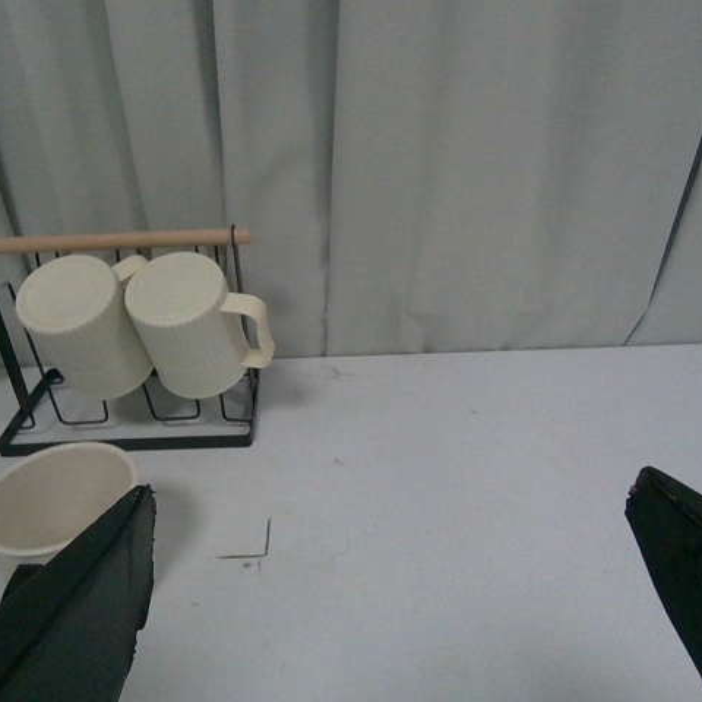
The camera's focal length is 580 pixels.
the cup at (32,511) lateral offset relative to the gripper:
Left 200 mm
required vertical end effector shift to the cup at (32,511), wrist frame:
Down 211 mm
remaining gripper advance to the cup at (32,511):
205 mm
